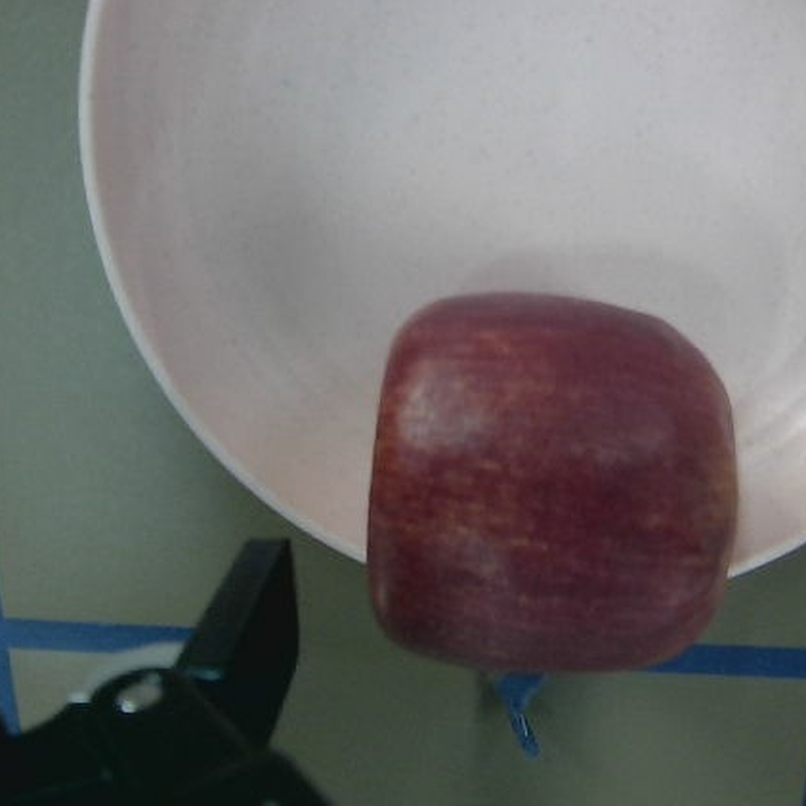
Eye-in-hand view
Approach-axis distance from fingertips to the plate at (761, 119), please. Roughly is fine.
6 cm.

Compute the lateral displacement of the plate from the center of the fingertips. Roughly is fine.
5 cm to the right or so.

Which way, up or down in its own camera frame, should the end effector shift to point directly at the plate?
Up.

